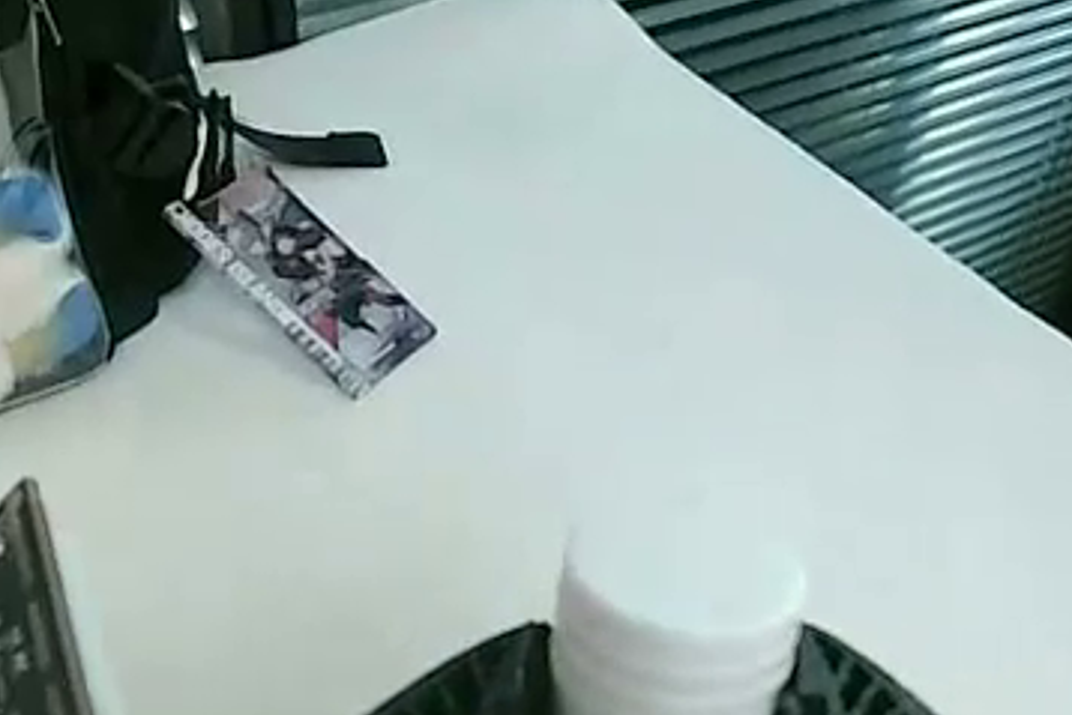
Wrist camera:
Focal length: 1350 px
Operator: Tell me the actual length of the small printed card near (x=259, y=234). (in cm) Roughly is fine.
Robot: 9
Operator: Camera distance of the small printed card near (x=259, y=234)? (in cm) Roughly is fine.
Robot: 51
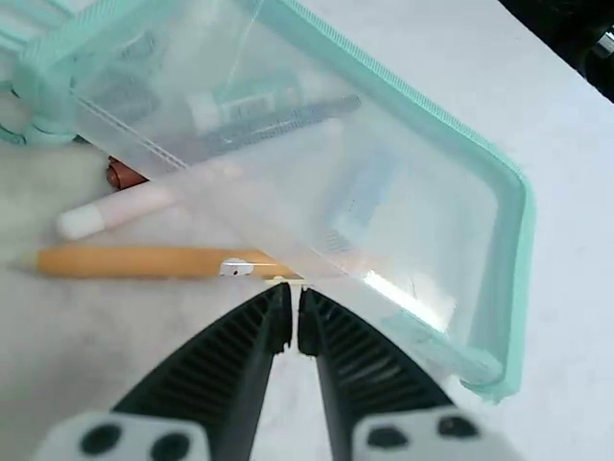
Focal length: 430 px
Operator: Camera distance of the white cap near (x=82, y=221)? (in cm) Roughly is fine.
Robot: 16
